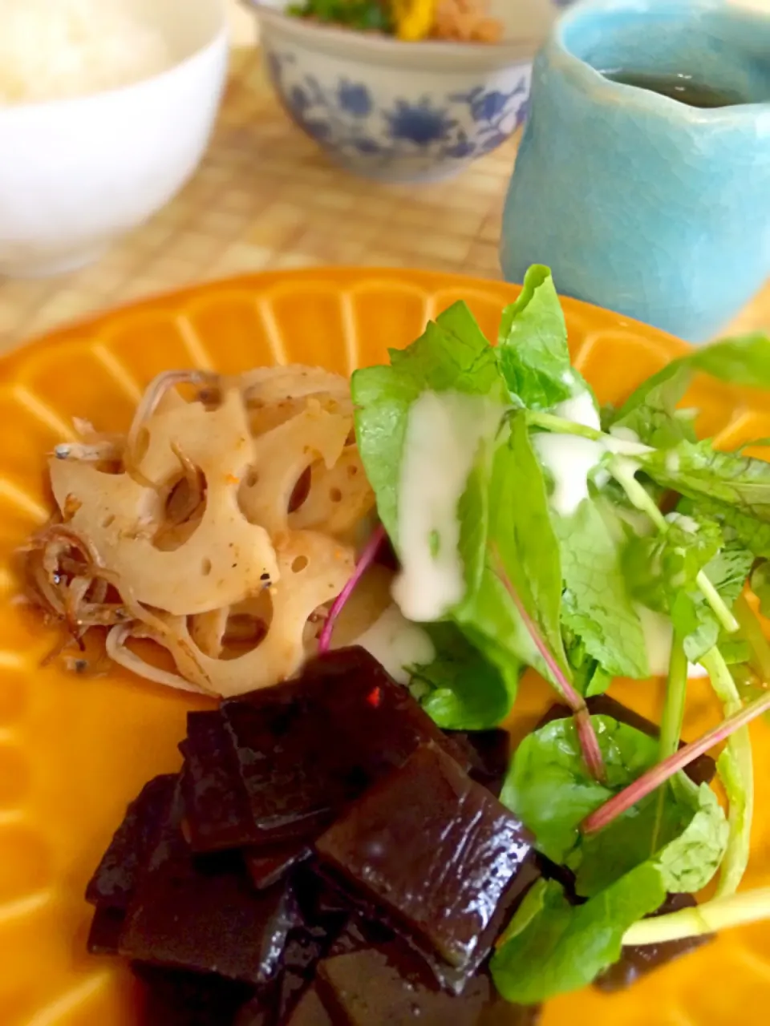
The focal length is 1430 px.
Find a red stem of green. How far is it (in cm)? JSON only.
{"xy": [560, 680], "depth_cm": 23.7}
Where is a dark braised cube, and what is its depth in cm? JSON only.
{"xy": [297, 752], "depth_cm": 22.2}
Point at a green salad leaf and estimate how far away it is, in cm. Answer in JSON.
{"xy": [526, 535], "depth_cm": 23.5}
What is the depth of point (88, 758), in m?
0.23
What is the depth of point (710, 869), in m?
0.22
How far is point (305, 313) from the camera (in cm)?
30.0
